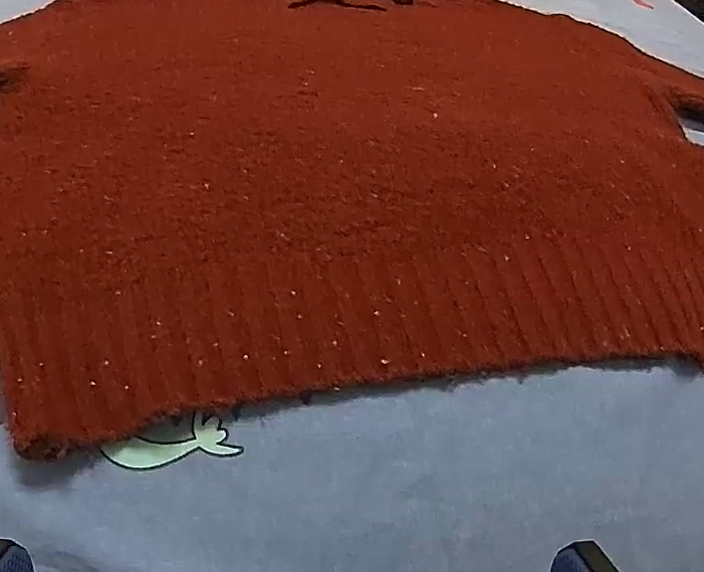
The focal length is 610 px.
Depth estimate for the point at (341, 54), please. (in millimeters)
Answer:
399
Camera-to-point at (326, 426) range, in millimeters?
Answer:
224
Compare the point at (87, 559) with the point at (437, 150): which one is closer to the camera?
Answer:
point at (87, 559)
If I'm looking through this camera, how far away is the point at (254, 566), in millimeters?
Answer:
190
